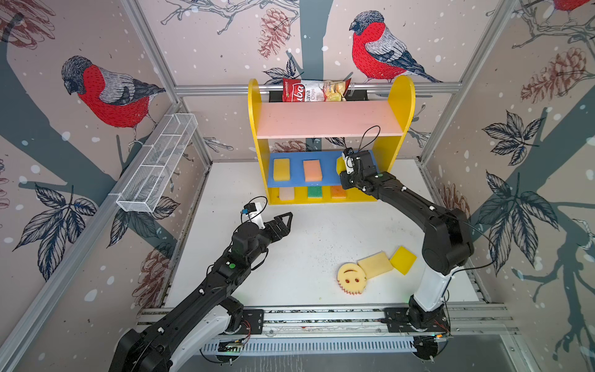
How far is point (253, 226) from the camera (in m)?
0.62
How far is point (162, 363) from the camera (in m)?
0.40
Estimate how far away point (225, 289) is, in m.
0.54
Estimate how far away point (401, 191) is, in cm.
60.2
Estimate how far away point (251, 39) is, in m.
0.83
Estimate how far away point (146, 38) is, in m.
0.78
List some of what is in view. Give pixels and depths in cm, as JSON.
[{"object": "pale pink sponge", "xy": [286, 193], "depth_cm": 104.8}, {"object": "yellow rectangular sponge", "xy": [281, 169], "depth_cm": 97.6}, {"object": "green scouring sponge", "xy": [314, 192], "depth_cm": 106.7}, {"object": "salmon pink sponge", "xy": [312, 169], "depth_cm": 96.7}, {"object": "red chips bag", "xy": [293, 90], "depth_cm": 87.7}, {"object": "cream beige sponge", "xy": [376, 264], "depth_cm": 85.8}]
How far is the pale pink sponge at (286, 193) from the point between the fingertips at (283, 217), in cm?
26.4
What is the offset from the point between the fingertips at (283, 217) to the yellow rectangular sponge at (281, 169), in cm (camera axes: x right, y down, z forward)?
-2.4, -17.8, 18.3
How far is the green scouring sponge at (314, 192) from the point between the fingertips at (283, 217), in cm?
30.9
